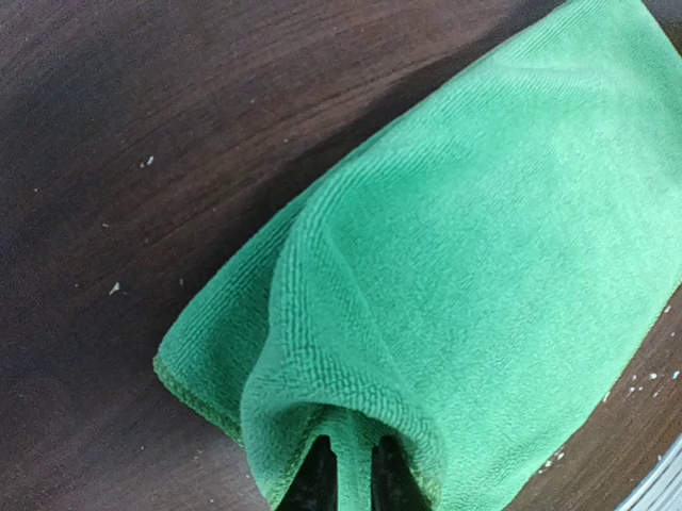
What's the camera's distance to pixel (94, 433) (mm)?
112 mm.
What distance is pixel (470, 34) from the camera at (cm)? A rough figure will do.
13 cm.
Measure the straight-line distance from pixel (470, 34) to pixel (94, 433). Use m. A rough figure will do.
0.23 m.
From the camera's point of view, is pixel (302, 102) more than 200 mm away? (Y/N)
N.
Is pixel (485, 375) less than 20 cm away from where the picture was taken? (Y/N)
Y.
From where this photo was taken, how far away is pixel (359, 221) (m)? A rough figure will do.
0.11 m.
